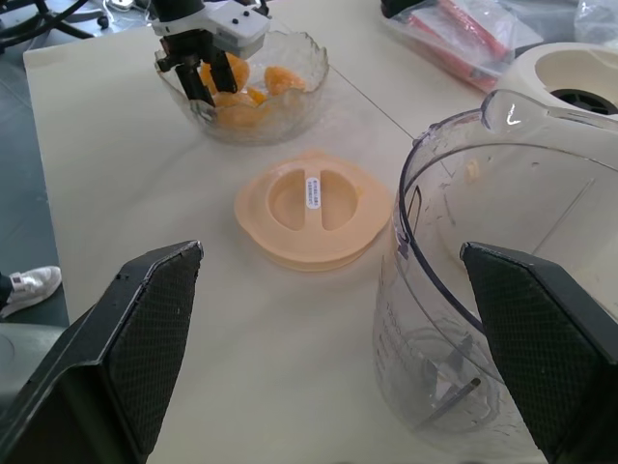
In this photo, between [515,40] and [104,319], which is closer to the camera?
[104,319]

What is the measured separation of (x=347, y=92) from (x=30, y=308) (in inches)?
41.34

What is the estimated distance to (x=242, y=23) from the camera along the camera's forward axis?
0.337 metres

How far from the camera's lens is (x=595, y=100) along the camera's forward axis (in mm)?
269

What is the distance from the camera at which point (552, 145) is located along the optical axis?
0.606 feet

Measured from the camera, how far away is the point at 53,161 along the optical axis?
0.420m

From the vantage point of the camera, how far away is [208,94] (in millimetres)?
398

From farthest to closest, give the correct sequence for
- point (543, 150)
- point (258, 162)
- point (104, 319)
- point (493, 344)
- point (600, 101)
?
point (258, 162), point (600, 101), point (543, 150), point (493, 344), point (104, 319)

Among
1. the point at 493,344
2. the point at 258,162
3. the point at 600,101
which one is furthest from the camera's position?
the point at 258,162

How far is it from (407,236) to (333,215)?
0.226m

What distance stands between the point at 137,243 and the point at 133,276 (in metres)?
0.302

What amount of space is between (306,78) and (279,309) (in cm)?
29.8

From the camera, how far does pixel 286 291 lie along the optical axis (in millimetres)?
314

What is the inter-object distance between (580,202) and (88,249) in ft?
1.218

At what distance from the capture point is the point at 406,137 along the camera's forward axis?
439 mm

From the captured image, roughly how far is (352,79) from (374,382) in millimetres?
394

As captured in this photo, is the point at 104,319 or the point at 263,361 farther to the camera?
the point at 263,361

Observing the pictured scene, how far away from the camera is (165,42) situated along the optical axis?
346 millimetres

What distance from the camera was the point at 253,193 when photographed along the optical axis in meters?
0.355

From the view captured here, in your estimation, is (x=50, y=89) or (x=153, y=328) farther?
(x=50, y=89)

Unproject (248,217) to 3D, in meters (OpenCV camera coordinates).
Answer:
(-0.052, -0.013, 0.337)

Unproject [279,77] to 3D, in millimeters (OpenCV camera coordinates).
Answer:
(-34, -184, 459)

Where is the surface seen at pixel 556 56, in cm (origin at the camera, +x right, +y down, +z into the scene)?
(17.8, -12.6, 27.4)
